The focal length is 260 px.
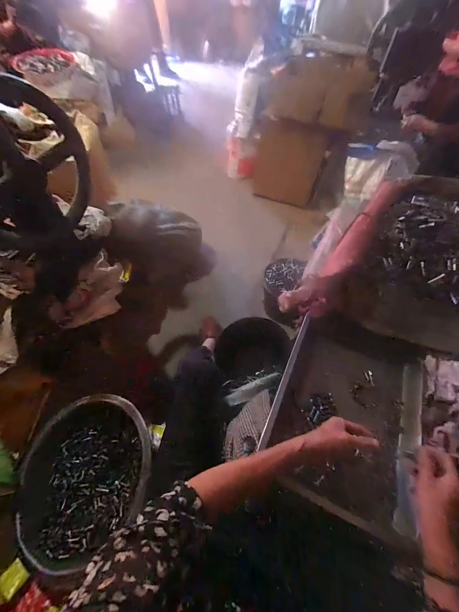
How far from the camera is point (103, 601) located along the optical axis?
215 mm

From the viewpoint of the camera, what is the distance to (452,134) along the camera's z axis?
1.279 m

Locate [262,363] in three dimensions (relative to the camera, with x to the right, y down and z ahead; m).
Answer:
(0.106, 0.186, 0.833)

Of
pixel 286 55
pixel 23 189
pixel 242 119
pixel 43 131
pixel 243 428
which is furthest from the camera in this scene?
pixel 242 119

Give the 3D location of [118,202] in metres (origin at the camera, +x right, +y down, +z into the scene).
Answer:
(-0.423, -0.395, 0.990)

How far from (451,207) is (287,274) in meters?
0.513

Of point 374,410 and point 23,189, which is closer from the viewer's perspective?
point 374,410

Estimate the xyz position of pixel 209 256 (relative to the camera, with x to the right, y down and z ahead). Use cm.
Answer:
(-10.9, -26.7, 139.9)

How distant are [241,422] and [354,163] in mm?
1212

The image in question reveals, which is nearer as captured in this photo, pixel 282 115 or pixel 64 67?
pixel 282 115

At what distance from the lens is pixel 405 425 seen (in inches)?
20.41

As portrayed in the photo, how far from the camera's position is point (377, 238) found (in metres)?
0.675

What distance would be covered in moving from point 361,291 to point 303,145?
3.843 ft

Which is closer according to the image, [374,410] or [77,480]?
[374,410]

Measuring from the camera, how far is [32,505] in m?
0.696

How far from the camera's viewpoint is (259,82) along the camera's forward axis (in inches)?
57.47

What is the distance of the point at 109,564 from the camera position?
0.855 ft

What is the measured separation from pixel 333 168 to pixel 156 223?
102.5 centimetres

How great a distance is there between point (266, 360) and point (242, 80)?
5.370 ft

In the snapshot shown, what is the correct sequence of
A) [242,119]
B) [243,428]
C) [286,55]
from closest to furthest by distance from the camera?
[243,428], [286,55], [242,119]

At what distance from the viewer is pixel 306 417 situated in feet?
1.740

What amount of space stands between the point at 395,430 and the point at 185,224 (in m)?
1.090

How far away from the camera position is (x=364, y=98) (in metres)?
1.233
